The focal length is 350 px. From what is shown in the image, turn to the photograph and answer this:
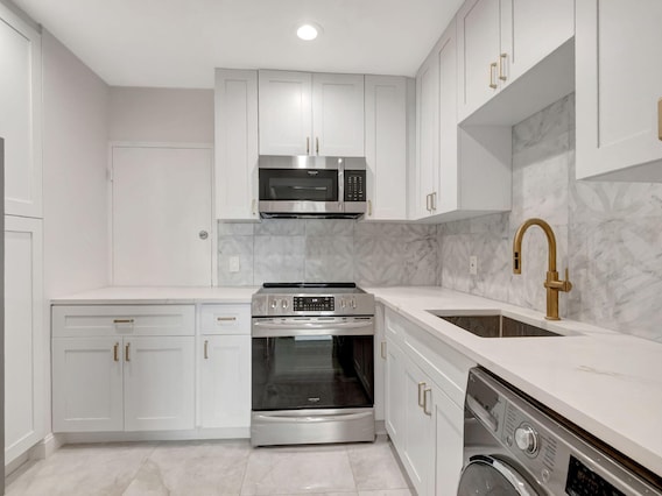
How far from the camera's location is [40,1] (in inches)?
66.6

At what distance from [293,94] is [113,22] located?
3.55ft

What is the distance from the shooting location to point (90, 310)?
1999mm

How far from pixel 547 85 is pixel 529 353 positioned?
1050 mm

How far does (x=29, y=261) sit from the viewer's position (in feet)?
5.87

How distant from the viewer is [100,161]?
2507mm

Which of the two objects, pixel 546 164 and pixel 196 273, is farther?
pixel 196 273

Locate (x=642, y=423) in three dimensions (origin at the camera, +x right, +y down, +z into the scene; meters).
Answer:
(0.53, 0.30, 0.61)

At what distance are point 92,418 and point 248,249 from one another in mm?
1435

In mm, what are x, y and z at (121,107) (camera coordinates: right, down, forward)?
(-1627, -1090, 2624)

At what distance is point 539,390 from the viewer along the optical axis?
759mm

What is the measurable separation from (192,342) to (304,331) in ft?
2.25

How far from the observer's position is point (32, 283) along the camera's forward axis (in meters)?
1.81

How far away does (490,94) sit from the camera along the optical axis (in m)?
1.50

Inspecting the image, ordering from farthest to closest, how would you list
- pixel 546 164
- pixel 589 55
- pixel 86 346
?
pixel 86 346, pixel 546 164, pixel 589 55

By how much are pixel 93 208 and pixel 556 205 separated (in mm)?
2817

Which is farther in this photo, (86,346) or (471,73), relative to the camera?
(86,346)

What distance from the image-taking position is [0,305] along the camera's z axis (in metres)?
1.42

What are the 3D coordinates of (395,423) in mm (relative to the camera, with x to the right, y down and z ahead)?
(353, 967, 1933)

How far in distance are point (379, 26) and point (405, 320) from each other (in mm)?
1603

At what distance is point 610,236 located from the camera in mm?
1316

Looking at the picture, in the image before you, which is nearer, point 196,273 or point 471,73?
point 471,73

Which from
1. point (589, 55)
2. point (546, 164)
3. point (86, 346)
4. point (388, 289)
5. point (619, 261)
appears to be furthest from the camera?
point (388, 289)
